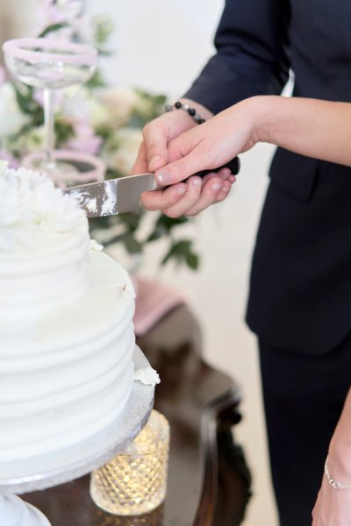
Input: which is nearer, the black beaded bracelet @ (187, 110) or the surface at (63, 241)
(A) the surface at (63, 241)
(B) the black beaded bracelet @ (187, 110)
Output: A
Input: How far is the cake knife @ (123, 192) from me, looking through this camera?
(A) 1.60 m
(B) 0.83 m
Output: A
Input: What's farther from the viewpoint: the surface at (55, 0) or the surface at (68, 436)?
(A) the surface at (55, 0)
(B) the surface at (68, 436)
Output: A
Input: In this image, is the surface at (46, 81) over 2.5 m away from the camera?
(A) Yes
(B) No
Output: B
